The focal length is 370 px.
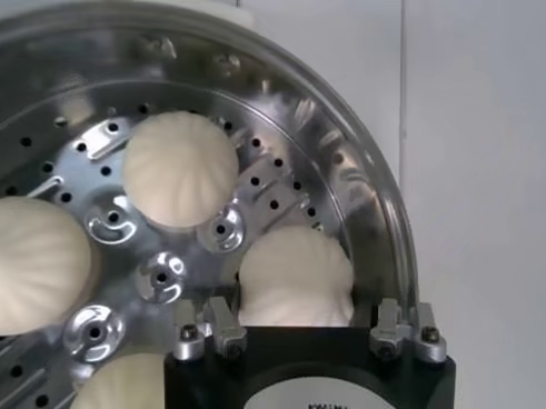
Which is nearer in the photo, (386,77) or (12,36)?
(12,36)

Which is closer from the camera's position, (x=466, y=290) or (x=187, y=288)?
(x=187, y=288)

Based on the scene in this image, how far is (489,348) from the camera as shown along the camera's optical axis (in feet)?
1.536

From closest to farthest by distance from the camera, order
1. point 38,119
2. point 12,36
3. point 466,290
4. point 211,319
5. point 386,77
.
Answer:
point 211,319
point 12,36
point 38,119
point 466,290
point 386,77

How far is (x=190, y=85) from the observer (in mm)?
273

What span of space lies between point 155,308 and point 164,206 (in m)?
0.069

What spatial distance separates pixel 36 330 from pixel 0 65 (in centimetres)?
15.2

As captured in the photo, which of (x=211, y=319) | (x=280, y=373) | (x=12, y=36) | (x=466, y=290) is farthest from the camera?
(x=466, y=290)

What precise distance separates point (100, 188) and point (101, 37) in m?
0.094

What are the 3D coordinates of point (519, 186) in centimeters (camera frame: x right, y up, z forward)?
(36.8, 2.7, 53.9)

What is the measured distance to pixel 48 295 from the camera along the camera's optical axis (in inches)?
7.79

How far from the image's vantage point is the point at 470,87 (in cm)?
55.4

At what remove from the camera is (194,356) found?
0.143 meters

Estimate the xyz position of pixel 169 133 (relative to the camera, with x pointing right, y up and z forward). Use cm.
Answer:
(-6.2, 4.3, 22.4)

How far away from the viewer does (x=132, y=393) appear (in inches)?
7.52

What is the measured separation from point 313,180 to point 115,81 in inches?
6.26

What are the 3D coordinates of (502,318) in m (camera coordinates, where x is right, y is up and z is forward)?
(0.307, -0.153, 0.483)

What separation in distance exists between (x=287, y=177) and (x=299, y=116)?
5.0 cm

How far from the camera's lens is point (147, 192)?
22.6 cm

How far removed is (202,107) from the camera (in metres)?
0.277

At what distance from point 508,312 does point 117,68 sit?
54.1 centimetres

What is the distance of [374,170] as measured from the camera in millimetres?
221
